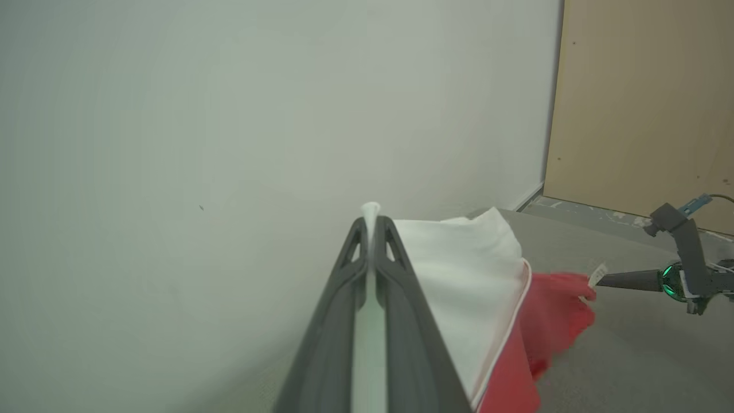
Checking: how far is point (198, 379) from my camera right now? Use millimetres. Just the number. 502
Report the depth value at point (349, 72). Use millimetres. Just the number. 569
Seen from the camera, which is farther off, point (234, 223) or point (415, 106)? point (415, 106)
